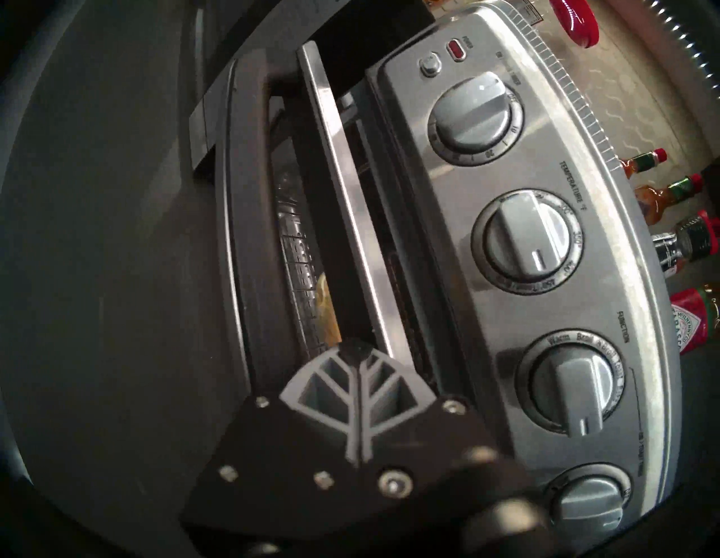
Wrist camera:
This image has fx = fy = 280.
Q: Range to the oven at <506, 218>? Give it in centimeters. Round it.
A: 11 centimeters
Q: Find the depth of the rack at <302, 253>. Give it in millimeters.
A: 333 millimeters
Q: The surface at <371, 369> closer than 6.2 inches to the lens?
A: Yes
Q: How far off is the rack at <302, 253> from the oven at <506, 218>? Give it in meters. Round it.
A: 0.26 meters
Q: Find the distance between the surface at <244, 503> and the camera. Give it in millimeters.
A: 45 millimeters
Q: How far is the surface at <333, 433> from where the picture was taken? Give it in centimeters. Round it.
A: 7 centimeters
